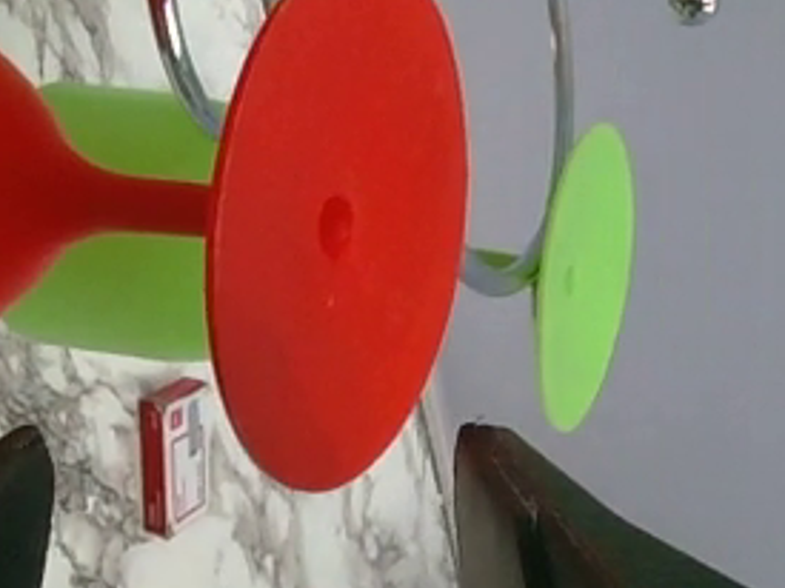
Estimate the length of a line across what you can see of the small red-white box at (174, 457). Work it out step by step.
True size ≈ 7.2 cm
Opposite edges: (174, 383), (174, 532)
Size in pixels = 532 − 383 = 149 px
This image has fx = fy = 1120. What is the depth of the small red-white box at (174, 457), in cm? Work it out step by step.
Distance from the camera = focal length × true size / size in pixels = 1120 × 7.2 / 149 = 54.1 cm
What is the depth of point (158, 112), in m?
0.317
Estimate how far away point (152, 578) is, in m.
0.557
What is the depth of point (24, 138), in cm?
18.3
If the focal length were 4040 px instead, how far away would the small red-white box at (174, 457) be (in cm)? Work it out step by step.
Distance from the camera = focal length × true size / size in pixels = 4040 × 7.2 / 149 = 195.2 cm
